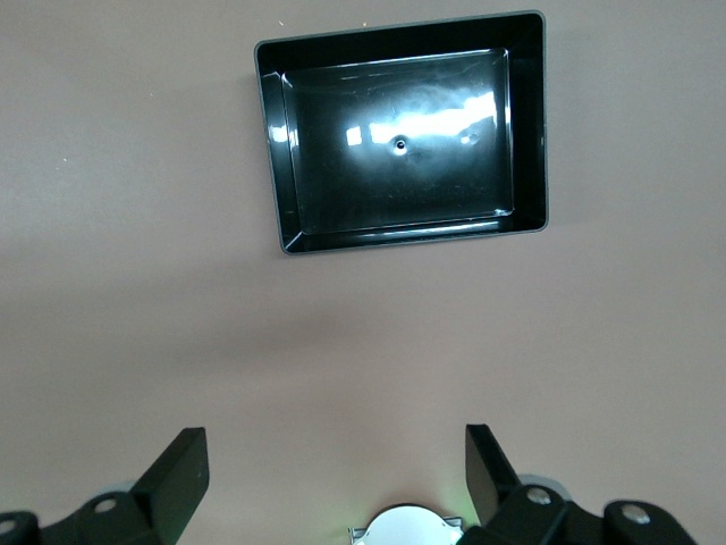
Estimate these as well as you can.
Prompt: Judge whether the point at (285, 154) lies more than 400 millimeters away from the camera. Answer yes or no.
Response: yes

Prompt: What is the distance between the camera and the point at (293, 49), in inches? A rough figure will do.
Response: 20 inches

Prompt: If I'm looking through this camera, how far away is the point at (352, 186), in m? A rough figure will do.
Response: 0.61 meters

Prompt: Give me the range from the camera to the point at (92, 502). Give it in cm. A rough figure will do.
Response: 10 centimeters

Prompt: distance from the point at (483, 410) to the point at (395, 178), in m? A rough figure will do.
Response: 0.38 meters

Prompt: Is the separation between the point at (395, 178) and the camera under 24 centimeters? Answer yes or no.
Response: no

